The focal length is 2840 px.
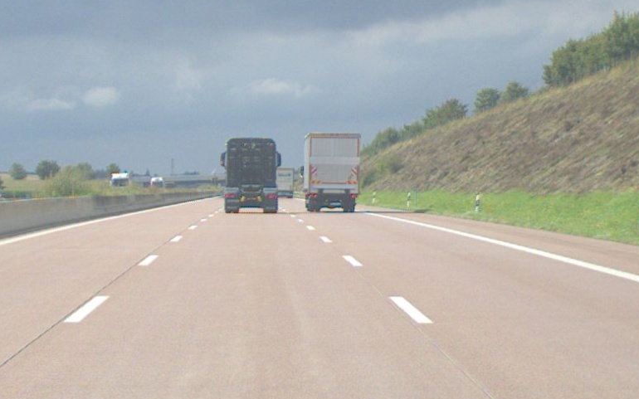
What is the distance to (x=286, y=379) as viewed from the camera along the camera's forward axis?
2057cm

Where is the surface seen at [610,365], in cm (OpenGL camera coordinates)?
(228, -130, -2238)

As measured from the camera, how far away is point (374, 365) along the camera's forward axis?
72.5ft

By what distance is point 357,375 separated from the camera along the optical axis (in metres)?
21.0

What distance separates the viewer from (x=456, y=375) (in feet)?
69.3

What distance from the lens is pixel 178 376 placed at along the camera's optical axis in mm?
20824

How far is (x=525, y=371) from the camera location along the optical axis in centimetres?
2151

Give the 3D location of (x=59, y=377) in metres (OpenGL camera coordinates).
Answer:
(-1.89, -1.28, -20.66)

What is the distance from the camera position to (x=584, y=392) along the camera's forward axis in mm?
19528

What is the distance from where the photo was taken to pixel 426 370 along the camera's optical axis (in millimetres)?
21471

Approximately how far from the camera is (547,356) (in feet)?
76.9
